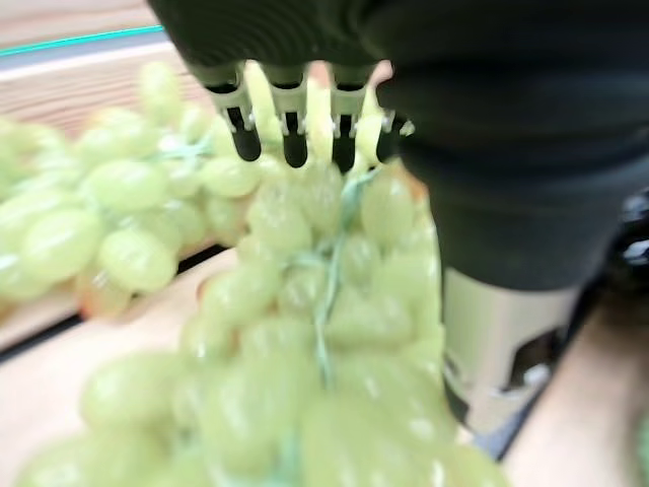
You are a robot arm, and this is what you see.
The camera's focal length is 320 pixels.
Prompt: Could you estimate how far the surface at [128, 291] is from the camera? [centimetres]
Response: about 18 cm

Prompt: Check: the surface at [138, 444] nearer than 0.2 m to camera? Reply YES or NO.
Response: YES

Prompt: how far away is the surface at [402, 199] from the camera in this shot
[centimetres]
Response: about 13 cm

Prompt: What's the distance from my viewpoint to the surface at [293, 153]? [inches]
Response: about 6 in

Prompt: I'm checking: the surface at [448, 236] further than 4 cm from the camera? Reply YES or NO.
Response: YES

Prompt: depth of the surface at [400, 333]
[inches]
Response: about 4 in

